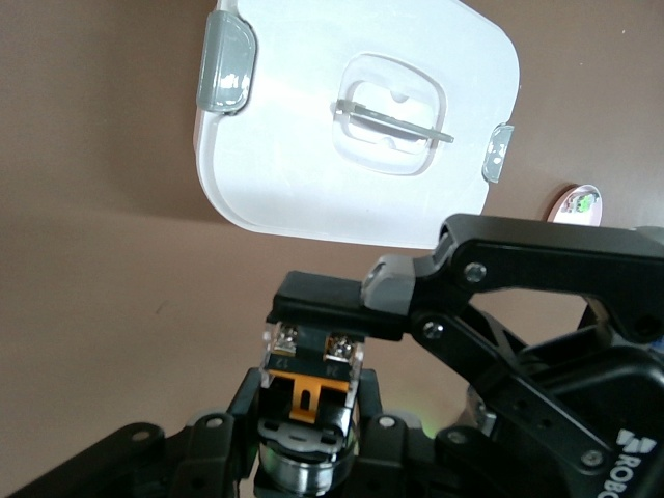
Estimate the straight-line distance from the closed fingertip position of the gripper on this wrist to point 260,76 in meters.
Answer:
0.235

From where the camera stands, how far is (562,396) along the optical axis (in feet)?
0.401

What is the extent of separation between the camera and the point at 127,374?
0.469 m

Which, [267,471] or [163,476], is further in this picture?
[267,471]

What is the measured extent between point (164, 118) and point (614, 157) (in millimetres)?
910

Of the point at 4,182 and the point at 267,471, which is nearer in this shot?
the point at 267,471

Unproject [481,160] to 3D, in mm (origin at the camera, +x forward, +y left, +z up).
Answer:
(438, -160, 102)

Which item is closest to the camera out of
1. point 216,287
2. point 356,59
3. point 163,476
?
point 163,476

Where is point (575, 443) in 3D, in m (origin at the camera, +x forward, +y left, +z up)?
(0.121, -0.073, -0.058)

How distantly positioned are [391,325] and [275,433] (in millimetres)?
48

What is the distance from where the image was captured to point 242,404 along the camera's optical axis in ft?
0.431

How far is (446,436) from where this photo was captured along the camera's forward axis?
109 millimetres

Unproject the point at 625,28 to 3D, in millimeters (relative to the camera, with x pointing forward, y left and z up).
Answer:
(743, -539, 419)

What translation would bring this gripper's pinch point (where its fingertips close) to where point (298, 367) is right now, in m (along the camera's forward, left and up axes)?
(-0.043, 0.001, 0.028)

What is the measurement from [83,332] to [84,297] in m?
0.041

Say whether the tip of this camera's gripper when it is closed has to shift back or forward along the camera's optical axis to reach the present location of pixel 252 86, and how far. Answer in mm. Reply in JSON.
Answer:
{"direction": "forward", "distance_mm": 127}

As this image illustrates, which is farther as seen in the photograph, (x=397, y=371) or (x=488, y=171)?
(x=397, y=371)

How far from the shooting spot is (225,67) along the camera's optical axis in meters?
0.277

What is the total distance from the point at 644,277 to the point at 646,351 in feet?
0.081

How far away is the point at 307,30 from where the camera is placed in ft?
0.981

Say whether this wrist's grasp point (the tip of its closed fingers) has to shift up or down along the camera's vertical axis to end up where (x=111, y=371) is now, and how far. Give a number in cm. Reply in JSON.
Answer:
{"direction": "down", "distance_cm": 7.4}

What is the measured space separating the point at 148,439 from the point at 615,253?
0.447ft

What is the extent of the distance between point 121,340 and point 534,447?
0.450 m

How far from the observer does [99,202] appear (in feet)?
1.311

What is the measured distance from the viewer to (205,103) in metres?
0.282

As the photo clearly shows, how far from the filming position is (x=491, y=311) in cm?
78.3

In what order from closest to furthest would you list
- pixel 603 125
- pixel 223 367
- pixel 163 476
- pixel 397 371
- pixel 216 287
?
pixel 163 476, pixel 216 287, pixel 223 367, pixel 397 371, pixel 603 125
